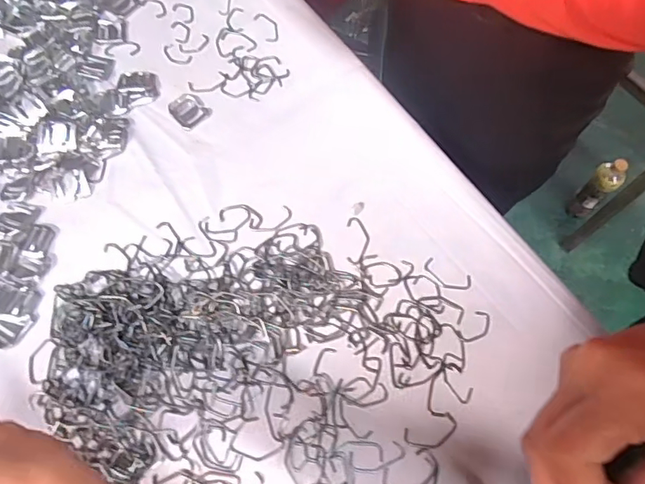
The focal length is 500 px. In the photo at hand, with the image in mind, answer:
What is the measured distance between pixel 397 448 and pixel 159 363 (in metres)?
0.194

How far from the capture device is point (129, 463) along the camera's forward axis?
0.363m

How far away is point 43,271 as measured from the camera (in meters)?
0.425

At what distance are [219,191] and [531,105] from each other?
323mm

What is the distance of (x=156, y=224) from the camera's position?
44.3 cm

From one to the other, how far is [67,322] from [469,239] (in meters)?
0.344

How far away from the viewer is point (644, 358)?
0.196 meters

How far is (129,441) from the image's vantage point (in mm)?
370

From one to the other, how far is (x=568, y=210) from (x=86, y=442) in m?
1.297

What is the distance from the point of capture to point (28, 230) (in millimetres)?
436

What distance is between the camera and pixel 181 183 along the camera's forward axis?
46.1 centimetres

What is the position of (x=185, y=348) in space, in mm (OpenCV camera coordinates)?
(-109, 84, 395)

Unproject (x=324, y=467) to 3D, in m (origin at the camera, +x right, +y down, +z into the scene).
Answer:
(0.001, 0.166, 0.366)

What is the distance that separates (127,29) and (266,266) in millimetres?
313

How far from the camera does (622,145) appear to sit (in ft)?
4.484

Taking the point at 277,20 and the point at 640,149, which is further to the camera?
the point at 640,149

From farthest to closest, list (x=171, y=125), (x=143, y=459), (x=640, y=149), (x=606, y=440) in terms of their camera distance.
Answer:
(x=640, y=149) > (x=171, y=125) > (x=143, y=459) > (x=606, y=440)

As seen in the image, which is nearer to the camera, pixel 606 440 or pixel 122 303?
pixel 606 440

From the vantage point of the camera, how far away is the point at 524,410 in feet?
1.250

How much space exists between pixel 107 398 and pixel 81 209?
17.1 cm

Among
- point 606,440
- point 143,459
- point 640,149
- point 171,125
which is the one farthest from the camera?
point 640,149

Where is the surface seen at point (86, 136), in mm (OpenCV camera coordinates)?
(-223, -100, 471)

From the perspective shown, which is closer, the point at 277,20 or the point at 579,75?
the point at 579,75
